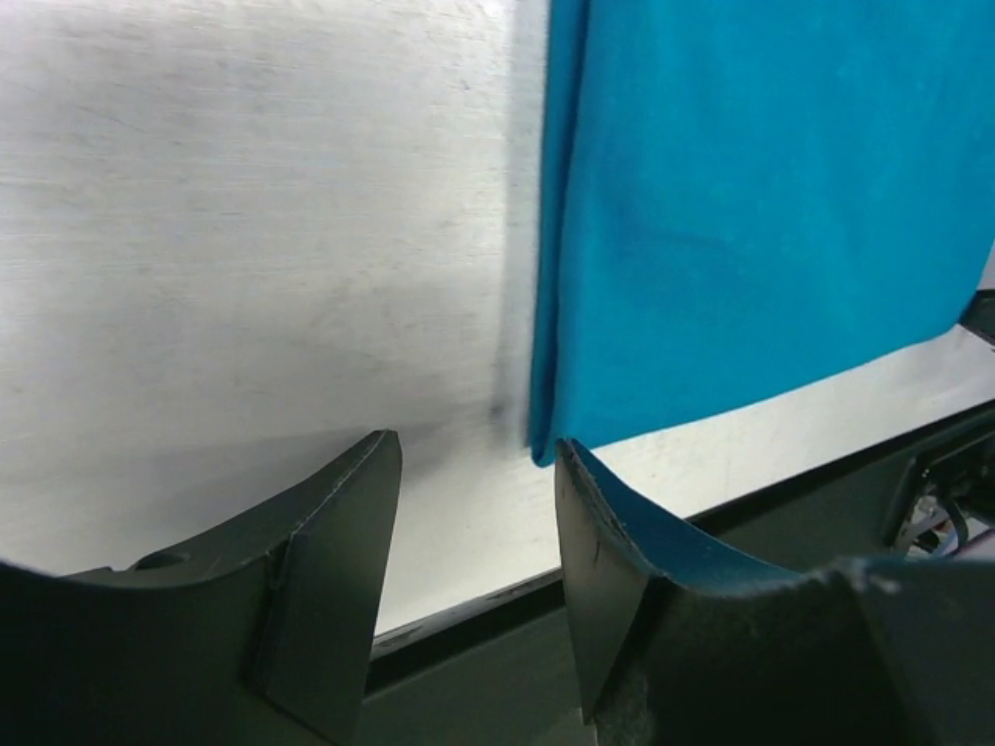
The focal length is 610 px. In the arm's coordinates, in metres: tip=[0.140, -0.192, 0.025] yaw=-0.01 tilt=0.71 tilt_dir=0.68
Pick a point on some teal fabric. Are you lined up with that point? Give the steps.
Teal fabric: pixel (768, 195)
Going straight down, the gripper lands at: (448, 427)
Error right in the image ≈ 0.110 m
Error up in the image ≈ 0.050 m
Image right, in the arm's axes = (cos(yaw), sin(yaw)) = (cos(-0.01), sin(-0.01)) = (1.000, -0.010)
Image up, in the arm's axes = (-sin(yaw), cos(yaw)) = (0.010, 1.000)
Move = error right × image right + error up × image up = 0.110 × (1.000, -0.010) + 0.050 × (0.010, 1.000) = (0.111, 0.049) m
Target = tip + move = (0.140, -0.192) + (0.111, 0.049) = (0.251, -0.143) m
Length of the move = √(0.111² + 0.049²) = 0.121 m
Lined up (within 0.02 m)? 0.121 ≥ 0.02, so no
